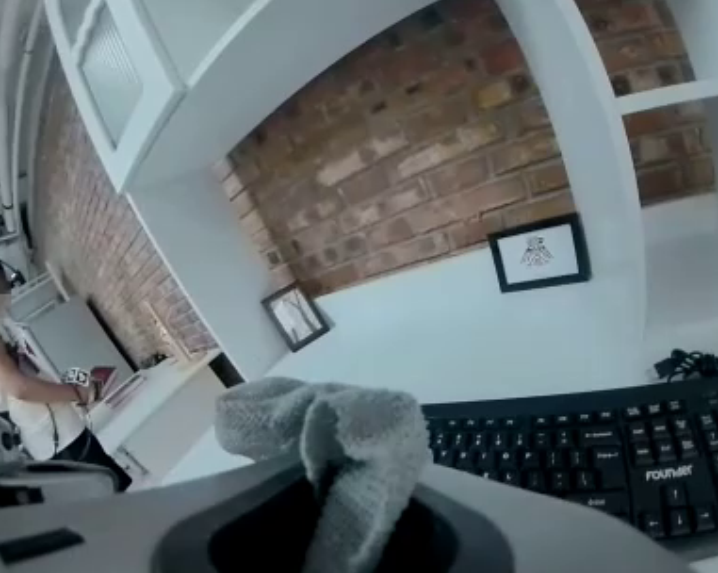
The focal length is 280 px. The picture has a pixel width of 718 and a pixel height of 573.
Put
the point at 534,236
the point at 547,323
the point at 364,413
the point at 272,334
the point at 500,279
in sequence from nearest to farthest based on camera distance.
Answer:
the point at 364,413 < the point at 547,323 < the point at 534,236 < the point at 500,279 < the point at 272,334

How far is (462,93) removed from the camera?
1.537 ft

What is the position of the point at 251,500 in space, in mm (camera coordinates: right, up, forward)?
(-28, -56, 60)

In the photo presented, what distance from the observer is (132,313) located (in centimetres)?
146.8

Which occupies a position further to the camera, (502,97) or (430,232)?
(430,232)

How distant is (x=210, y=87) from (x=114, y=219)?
1211mm

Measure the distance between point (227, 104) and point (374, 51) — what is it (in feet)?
0.99

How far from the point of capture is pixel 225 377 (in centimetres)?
114.9

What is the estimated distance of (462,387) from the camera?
1.094ft

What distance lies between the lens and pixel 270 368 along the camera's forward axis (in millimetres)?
670

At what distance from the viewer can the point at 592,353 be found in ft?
0.90

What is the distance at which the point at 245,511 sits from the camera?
0.180ft

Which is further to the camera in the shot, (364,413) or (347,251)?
(347,251)

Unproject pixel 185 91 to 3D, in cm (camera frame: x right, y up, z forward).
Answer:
(-23.9, 28.1, 32.5)

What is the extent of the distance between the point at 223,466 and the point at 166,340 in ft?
3.26

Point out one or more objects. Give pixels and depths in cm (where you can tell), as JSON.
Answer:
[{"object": "grey cloth", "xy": [340, 434], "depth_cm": 7.4}, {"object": "keyboard", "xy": [634, 455]}]

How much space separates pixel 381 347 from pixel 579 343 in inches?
12.79

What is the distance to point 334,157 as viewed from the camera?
623 millimetres
